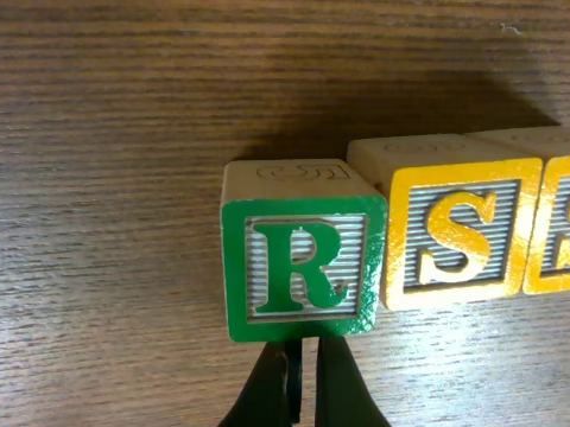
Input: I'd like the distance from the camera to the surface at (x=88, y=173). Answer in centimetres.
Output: 9.5 centimeters.
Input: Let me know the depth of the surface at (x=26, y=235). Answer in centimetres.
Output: 9.8 centimeters.
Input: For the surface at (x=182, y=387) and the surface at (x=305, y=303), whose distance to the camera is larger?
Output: The surface at (x=182, y=387).
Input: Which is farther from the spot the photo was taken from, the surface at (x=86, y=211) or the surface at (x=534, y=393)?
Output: The surface at (x=534, y=393).
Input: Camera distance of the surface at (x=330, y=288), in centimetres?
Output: 7.5 centimeters.
